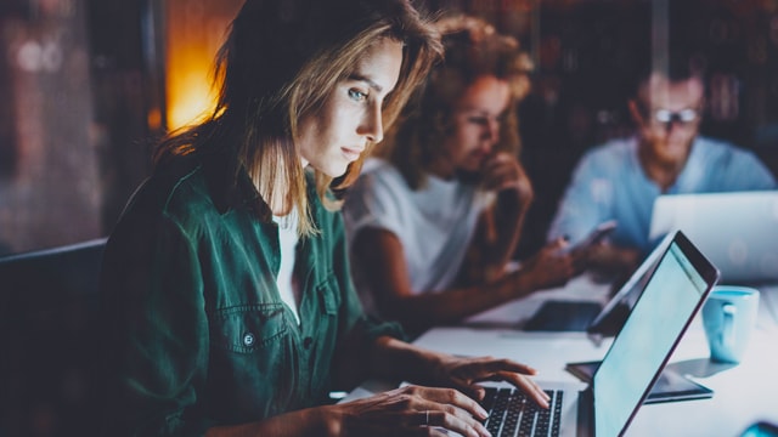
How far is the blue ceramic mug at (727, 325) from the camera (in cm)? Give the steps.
Edge pixels: (730, 286), (730, 364)
True span ≈ 14.2 cm
Span in pixels = 364 - 286 = 78 px
Focal length ≈ 720 px
Depth = focal length × true span / span in pixels = 720 × 14.2 / 78 = 131.1 cm
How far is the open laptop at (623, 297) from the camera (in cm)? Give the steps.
Edge pixels: (524, 326), (667, 244)
True span ≈ 37.0 cm
Span in pixels = √((667 - 524)² + (326 - 244)²) = 165 px
Depth = focal length × true span / span in pixels = 720 × 37.0 / 165 = 161.5 cm
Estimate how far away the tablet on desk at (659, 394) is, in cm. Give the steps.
Edge pixels: (568, 372), (713, 391)
True span ≈ 23.6 cm
Span in pixels = √((713 - 568)² + (391 - 372)²) = 146 px
Depth = focal length × true span / span in pixels = 720 × 23.6 / 146 = 116.4 cm
